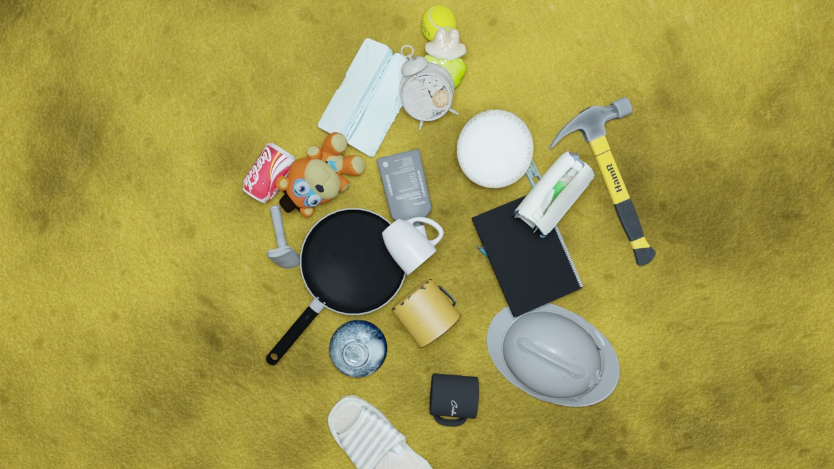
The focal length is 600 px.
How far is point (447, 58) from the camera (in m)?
1.103
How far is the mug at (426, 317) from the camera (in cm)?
113.8
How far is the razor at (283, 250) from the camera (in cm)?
114.7
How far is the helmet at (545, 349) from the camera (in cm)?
112.3
